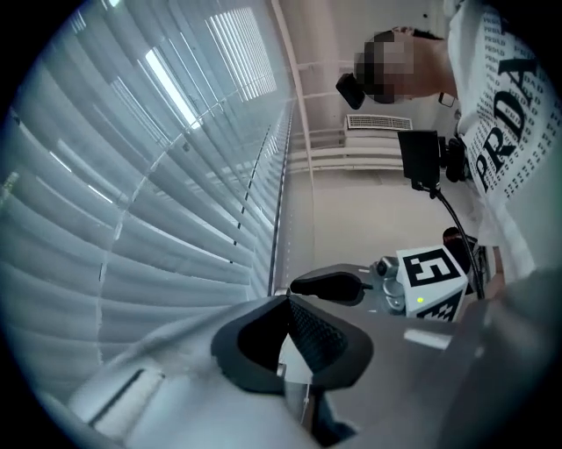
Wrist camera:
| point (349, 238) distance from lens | 119.7 cm |
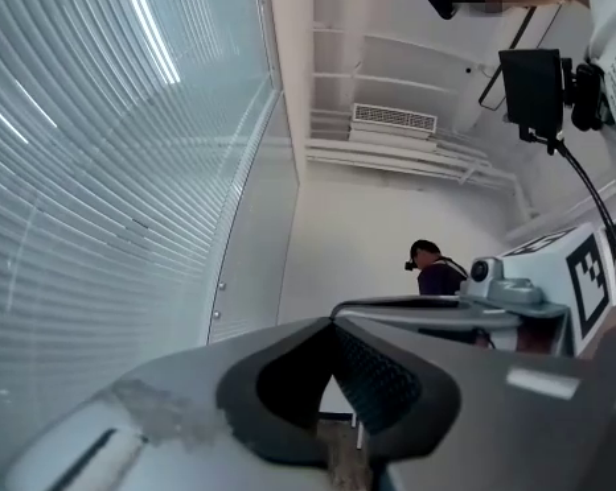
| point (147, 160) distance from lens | 34.6 cm |
